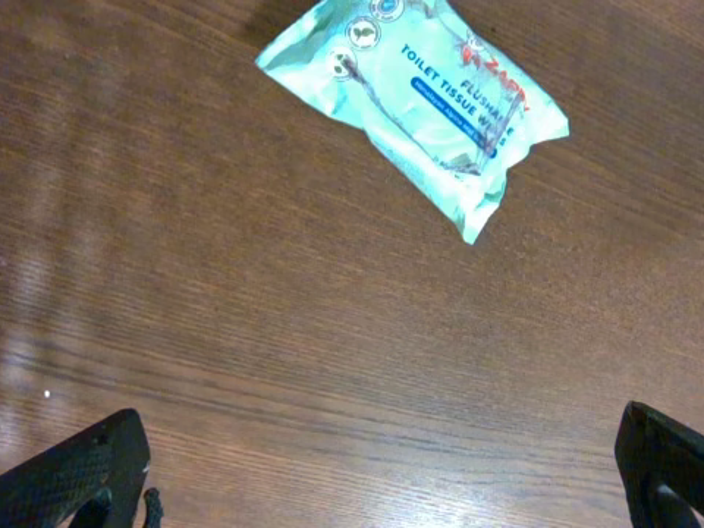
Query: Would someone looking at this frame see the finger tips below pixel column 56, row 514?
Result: No
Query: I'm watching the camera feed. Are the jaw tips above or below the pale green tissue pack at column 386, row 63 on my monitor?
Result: Below
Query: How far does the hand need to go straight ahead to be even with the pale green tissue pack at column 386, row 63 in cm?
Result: 14.2 centimetres
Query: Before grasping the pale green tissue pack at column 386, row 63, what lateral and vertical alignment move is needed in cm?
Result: Right by 0.0 centimetres; up by 6.0 centimetres
